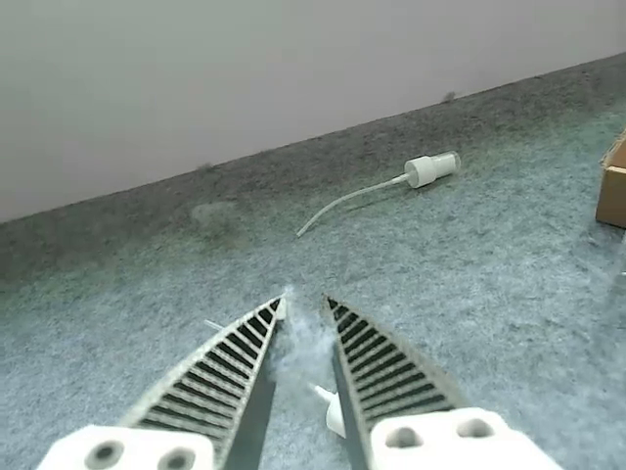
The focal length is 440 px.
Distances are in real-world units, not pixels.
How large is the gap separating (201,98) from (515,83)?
328 mm

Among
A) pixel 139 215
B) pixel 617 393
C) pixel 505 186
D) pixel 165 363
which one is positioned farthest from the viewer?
pixel 139 215

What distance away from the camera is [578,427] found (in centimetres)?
19.4

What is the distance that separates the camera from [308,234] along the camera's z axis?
0.34 m

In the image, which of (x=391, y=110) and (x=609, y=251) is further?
(x=391, y=110)

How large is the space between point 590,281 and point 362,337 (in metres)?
0.21

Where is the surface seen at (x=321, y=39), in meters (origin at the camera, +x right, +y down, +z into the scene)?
(0.008, -0.183, 0.415)

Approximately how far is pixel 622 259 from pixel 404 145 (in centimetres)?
21.0

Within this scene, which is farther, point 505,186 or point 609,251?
point 505,186

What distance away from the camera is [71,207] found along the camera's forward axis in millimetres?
453

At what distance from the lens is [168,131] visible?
0.44 meters

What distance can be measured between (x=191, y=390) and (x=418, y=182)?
0.948 ft

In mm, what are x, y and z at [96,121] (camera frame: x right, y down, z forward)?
(-205, -107, 419)

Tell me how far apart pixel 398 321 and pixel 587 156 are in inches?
8.66

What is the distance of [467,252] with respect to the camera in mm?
292

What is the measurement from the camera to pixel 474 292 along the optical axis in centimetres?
26.4

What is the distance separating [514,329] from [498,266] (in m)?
0.05

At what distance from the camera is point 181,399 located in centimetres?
9.0

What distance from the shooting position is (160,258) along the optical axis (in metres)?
0.35

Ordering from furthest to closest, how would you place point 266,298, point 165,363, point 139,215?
point 139,215, point 266,298, point 165,363

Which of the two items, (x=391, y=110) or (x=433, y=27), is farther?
(x=391, y=110)

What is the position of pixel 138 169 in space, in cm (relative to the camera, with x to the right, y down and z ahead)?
(-17.8, -6.6, 45.2)

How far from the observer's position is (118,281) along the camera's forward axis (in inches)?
13.46
